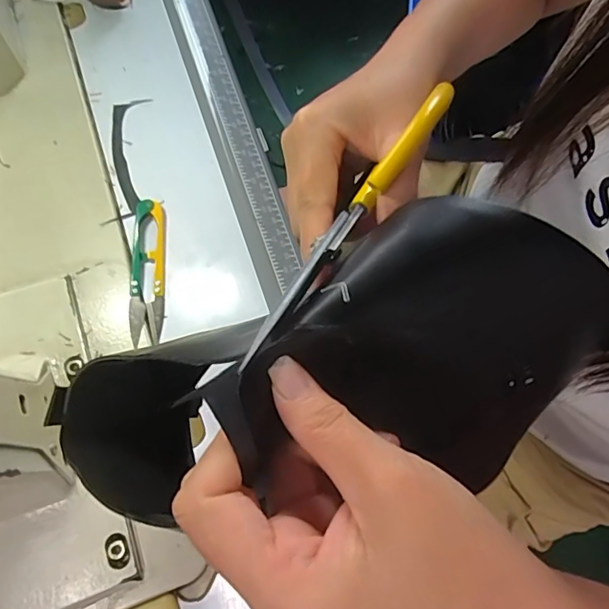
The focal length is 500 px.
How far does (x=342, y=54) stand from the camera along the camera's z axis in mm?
1273

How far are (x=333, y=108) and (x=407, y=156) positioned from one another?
43 millimetres

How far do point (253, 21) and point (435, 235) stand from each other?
49.76 inches

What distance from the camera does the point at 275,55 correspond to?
1277mm

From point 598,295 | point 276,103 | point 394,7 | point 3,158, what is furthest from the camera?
point 394,7

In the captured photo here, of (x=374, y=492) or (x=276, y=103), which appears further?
(x=276, y=103)

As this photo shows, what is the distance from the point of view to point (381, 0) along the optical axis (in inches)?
50.26

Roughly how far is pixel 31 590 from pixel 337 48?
1314 millimetres

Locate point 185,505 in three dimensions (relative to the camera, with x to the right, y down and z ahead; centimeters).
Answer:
(-3.4, 5.7, 14.7)

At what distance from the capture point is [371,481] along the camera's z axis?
14.8 centimetres

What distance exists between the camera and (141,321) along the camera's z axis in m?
0.35

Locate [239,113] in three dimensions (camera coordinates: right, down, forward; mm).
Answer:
(-52, -155, 404)

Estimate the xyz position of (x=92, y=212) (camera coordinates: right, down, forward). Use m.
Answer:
(-0.153, -0.067, 0.368)

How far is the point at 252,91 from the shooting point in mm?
1222

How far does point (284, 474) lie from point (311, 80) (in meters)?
1.24

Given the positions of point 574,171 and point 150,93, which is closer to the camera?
point 574,171

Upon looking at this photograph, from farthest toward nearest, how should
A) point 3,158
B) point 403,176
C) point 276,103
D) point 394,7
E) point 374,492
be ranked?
point 394,7 > point 276,103 > point 3,158 > point 403,176 > point 374,492

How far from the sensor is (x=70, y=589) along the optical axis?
29.9cm

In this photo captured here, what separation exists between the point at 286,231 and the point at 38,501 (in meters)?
0.23

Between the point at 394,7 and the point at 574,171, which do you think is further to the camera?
the point at 394,7

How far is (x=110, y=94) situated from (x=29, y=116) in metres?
0.06

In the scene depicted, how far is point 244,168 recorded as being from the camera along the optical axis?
0.39m

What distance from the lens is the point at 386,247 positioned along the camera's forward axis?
19.1 centimetres
